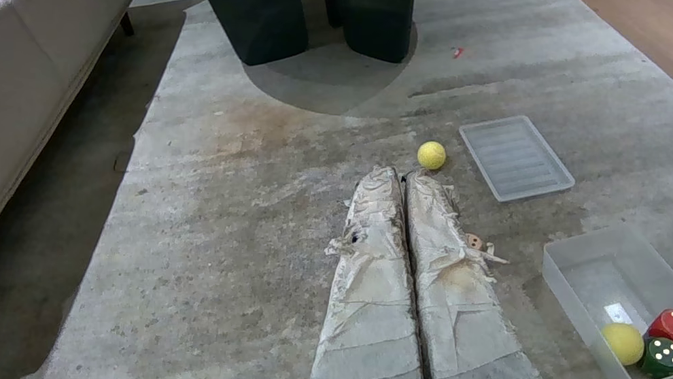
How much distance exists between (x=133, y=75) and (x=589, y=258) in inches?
60.17

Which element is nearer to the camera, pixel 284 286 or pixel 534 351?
pixel 534 351

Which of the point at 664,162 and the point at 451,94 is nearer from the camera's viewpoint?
the point at 664,162

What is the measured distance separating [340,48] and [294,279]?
0.922m

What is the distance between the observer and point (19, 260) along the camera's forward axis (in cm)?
103.2

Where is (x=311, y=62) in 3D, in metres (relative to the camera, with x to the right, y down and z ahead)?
(-0.082, -0.420, 1.482)

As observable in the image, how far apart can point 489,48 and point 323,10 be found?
0.692 metres

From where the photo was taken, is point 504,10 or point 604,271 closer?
point 604,271

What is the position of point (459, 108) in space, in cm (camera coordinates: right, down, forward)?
(33.6, -21.9, 118.6)

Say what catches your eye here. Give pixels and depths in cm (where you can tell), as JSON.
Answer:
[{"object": "flat ribbed clear lid", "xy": [514, 158]}, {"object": "cream die", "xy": [474, 242]}, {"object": "dark green die", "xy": [663, 358], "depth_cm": 60.5}, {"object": "loose tennis ball", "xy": [432, 154], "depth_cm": 100.1}, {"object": "red die", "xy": [671, 325], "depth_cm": 63.7}, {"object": "clear box", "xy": [579, 277]}]

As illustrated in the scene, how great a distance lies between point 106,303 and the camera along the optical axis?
0.905 meters

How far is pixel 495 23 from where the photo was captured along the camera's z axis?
1500mm

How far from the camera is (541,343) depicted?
0.704 m

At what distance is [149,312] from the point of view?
2.870 feet

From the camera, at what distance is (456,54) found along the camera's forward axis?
1.390 meters

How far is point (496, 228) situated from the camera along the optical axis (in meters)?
0.884

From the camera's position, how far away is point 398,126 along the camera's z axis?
1.172 metres

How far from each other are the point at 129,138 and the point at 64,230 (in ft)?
1.138
